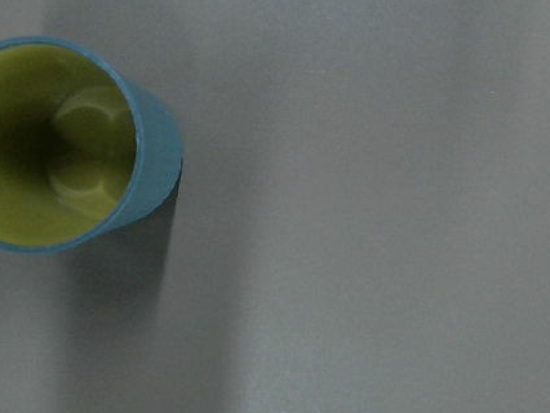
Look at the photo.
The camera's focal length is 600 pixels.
1. What's the distance from my viewpoint to point <212, 72>? Measure in millimeters. A rough figure will do.
Estimated at 323 mm.
2. Find the distance between point <406, 221> and the camera. Measure in millimeters. A rough figure will do.
324 mm or so.
3. What's the camera depth reading for point <208, 408>? Measure in millimeters. A rough figure will do.
331 mm.
